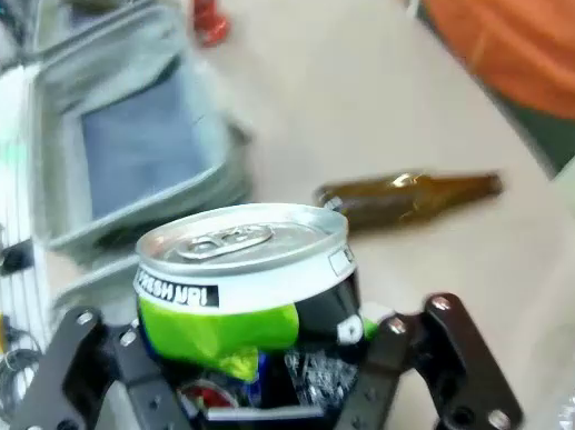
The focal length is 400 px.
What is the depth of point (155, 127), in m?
0.516
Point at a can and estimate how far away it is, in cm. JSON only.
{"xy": [236, 282], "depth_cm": 9.5}
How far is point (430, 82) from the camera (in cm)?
47.3
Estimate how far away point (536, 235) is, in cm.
35.0
